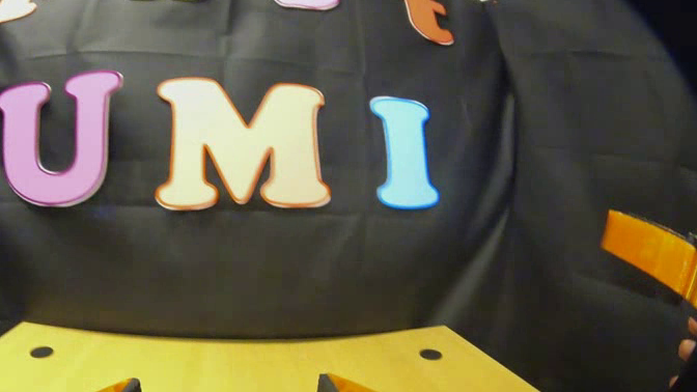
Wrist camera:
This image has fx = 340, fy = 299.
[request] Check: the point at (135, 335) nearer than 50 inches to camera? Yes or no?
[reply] yes
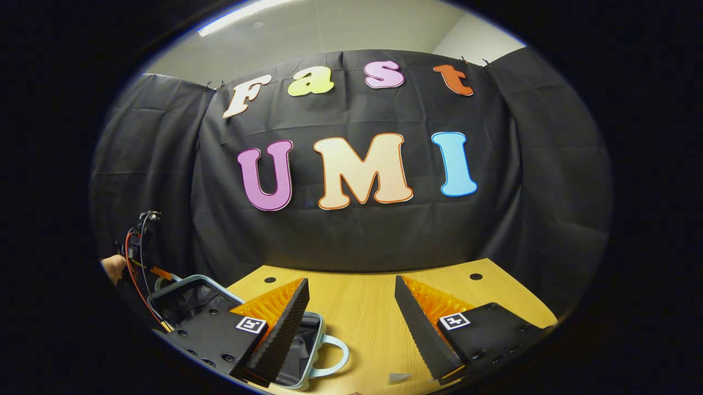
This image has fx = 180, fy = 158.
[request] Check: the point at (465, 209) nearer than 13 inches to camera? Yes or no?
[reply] no
